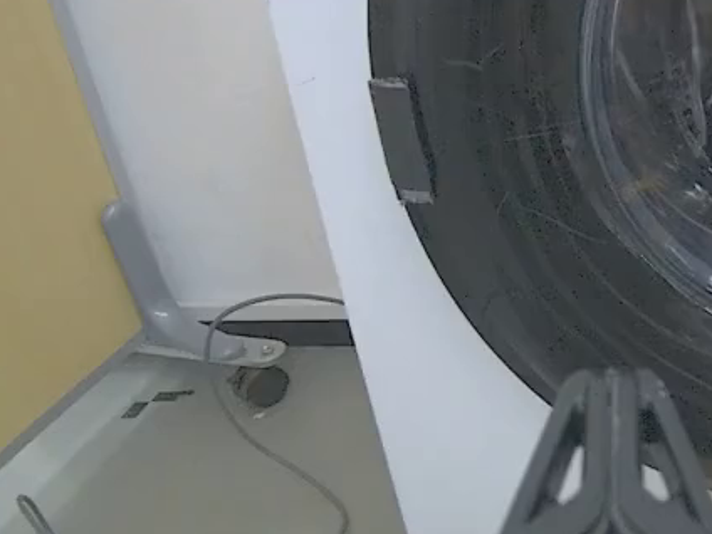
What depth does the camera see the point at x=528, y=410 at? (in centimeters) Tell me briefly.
Close to 51.3 cm.
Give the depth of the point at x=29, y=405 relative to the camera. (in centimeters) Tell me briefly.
The camera is 107.7 cm from the point at x=29, y=405.
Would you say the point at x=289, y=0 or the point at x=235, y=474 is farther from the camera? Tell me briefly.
The point at x=235, y=474 is the more distant one.
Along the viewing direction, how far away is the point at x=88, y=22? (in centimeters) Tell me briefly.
Close to 114.2 cm.
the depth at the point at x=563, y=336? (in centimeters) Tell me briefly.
It's roughly 45.0 cm from the lens.
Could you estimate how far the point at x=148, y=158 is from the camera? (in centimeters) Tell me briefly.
Close to 120.6 cm.
